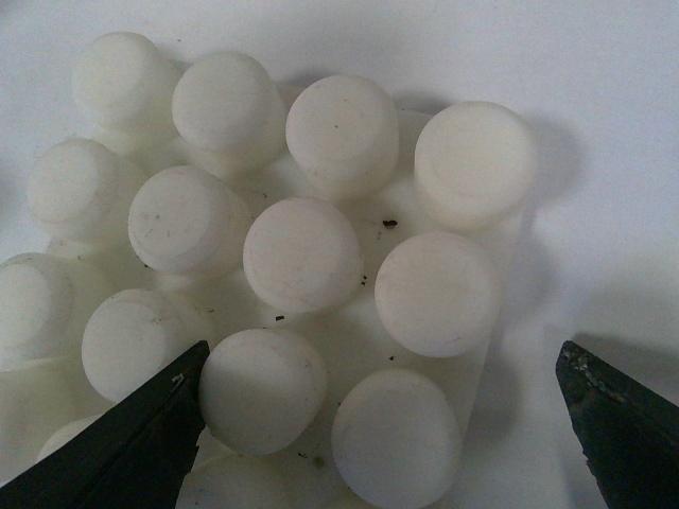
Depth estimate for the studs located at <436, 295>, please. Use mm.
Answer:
It's 86 mm away.
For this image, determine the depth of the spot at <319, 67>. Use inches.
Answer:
5.5 in or so.
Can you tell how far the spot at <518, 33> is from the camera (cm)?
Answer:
It's about 12.7 cm away.
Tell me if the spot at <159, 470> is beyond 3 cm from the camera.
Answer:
yes
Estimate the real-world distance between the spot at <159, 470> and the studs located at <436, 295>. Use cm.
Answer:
Best guess: 6.2 cm.
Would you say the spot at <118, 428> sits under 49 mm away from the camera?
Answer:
no
